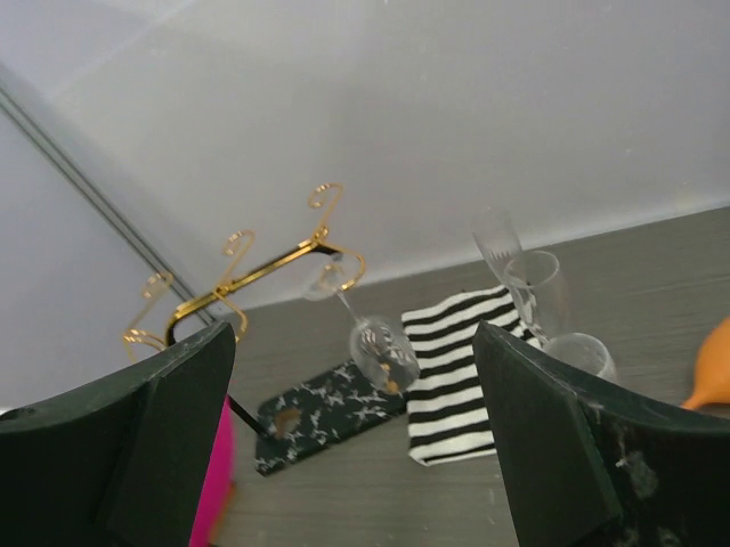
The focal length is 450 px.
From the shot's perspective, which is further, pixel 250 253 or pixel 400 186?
pixel 250 253

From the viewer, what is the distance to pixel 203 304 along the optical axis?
0.584 meters

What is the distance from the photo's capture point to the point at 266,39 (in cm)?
68.4

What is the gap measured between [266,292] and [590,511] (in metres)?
1.037

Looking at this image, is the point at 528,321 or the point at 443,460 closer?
the point at 528,321

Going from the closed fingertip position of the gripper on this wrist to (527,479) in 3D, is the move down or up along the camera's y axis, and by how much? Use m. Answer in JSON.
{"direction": "down", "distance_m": 0.029}

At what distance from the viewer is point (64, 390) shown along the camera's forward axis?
0.849 meters

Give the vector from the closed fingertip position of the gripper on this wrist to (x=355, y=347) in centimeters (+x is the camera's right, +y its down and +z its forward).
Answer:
(-0.2, 6.2, 37.6)

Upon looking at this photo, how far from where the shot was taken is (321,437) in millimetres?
672

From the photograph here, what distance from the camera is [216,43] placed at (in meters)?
0.706

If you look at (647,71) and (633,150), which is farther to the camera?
(633,150)

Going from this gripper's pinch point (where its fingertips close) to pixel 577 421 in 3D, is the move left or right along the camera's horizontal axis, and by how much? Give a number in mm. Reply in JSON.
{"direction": "right", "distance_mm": 42}

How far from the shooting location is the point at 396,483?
0.578 m

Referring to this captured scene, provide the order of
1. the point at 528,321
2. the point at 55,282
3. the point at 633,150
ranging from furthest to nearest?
the point at 55,282
the point at 633,150
the point at 528,321

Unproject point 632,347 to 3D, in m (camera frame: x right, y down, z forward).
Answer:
(0.347, 0.087, 0.564)

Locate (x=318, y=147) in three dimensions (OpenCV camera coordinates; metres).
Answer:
(-0.071, -0.231, 0.788)

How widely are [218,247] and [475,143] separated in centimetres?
60.7

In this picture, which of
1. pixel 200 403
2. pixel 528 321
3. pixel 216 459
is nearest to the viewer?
pixel 200 403

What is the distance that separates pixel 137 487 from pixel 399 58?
68.7 cm

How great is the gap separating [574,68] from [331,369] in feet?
1.927

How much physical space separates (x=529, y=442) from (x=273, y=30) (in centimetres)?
72.4

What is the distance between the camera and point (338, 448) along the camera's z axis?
664mm

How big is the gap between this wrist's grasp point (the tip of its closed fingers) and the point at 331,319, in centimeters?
76.9

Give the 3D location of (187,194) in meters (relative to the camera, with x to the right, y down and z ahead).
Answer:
(-0.358, -0.176, 0.932)

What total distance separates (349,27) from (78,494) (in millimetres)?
703

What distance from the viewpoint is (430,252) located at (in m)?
0.887

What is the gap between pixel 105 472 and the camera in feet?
0.247
